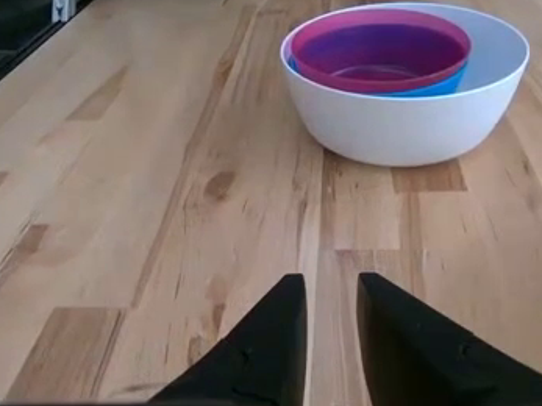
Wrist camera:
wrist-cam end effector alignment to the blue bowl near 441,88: right 8.5 centimeters, up 1.5 centimeters
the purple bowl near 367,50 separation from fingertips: 32.2 centimeters
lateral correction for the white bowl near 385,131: right
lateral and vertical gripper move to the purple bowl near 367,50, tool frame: right 5.5 centimeters, up 3.1 centimeters
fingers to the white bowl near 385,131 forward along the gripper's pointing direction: 20.0 centimeters
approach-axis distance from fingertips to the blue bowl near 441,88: 21.7 centimeters
